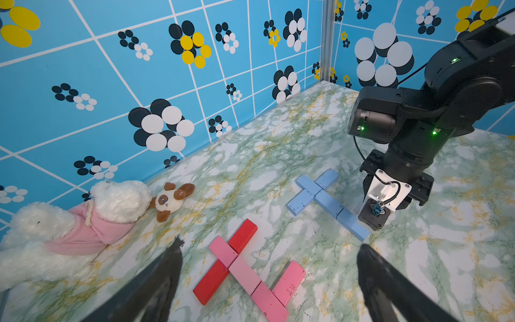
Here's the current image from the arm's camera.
Operator: Please estimate the fingertips' distance from the light blue block at (330,204).
A. 48cm
B. 18cm
C. 25cm
D. 34cm
Robot: D
Operator: what's the in-plane offset to the pink foot block at (288,283) from the tool tip's line
A. right by 4cm, down by 24cm
B. left by 4cm, up by 24cm
C. left by 4cm, down by 24cm
D. right by 4cm, up by 24cm
Robot: A
Operator: am i left of the blue cross
A. No
B. Yes
Robot: B
Operator: In gripper-forward terms, how far away is the blue cross from the tips?
A. 79cm
B. 28cm
C. 132cm
D. 47cm
Robot: B
Operator: In order to align with the fluffy white plush toy at (54,239), should the arm translate left or right?
A. right
B. left
Robot: B
